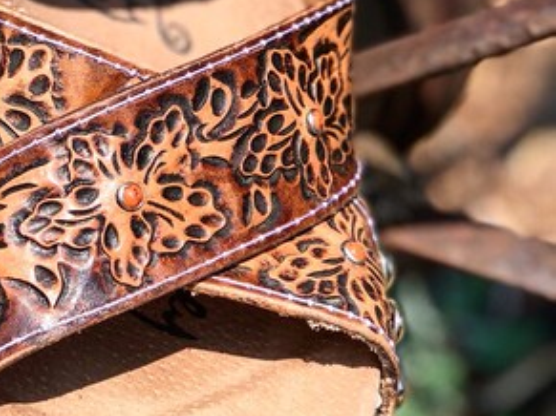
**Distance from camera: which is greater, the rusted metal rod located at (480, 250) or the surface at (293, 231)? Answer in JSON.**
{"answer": "rusted metal rod located at (480, 250)"}

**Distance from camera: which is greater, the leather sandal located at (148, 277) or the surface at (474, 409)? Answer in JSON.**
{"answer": "surface at (474, 409)"}

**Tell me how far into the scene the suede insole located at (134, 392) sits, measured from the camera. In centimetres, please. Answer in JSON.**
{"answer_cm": 52.9}

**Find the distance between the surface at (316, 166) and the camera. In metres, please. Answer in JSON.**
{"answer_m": 0.524}

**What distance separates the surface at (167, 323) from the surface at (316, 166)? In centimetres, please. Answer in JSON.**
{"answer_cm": 5.4}

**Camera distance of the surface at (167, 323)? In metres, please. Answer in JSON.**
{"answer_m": 0.544}

